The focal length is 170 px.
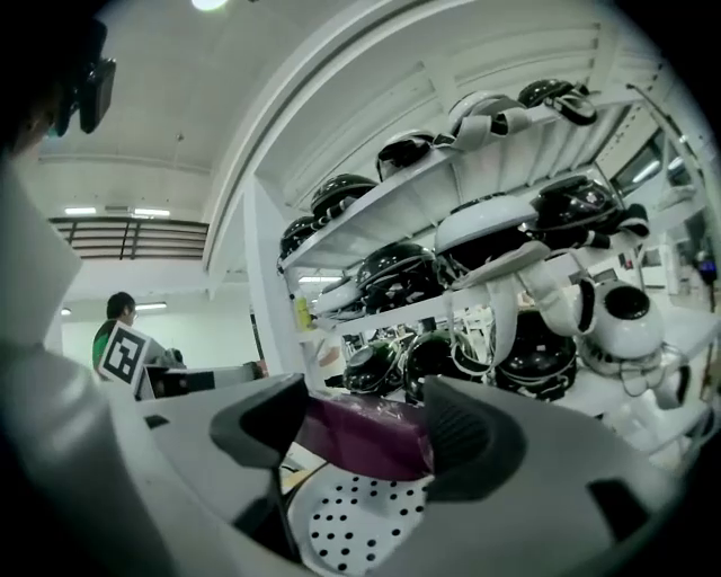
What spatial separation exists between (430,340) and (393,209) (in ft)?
1.95

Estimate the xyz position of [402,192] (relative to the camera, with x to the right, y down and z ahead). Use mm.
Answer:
(154, -364, 570)

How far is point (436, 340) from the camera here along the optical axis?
670 mm

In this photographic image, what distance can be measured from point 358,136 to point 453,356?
1724 millimetres

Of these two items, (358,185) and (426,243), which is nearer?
(358,185)

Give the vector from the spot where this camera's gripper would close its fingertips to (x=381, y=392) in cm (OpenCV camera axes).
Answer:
(10.7, 45.4, 65.8)

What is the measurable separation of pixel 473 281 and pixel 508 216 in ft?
0.55

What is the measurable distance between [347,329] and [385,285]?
242 mm

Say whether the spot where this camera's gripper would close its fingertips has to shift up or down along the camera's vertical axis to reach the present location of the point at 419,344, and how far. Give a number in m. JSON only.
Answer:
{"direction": "down", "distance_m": 0.187}

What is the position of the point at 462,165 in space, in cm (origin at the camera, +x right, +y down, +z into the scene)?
(35.1, -43.5, 46.0)

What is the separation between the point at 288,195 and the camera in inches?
65.35

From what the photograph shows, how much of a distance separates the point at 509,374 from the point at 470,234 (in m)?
0.46

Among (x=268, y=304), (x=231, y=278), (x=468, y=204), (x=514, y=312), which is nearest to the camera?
(x=514, y=312)

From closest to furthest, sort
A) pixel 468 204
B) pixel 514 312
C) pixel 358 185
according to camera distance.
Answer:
pixel 514 312 < pixel 468 204 < pixel 358 185

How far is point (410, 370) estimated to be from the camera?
2.091ft

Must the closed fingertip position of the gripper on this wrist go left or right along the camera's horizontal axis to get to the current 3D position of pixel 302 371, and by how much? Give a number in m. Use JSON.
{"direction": "left", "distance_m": 0.315}

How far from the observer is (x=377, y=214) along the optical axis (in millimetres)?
694

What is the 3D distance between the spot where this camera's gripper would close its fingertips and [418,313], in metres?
0.42

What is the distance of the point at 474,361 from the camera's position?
403 millimetres

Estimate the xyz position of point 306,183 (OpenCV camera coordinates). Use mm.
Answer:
(-568, -1124, 1567)

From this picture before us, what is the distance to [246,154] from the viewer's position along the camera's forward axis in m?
1.01

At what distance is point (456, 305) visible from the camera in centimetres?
41.6

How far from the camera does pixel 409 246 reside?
62.8 cm

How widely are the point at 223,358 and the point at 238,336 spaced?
2.021 feet

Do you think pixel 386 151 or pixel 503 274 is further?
pixel 386 151

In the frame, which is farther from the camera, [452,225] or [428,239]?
[428,239]

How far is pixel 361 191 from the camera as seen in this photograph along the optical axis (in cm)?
62.6
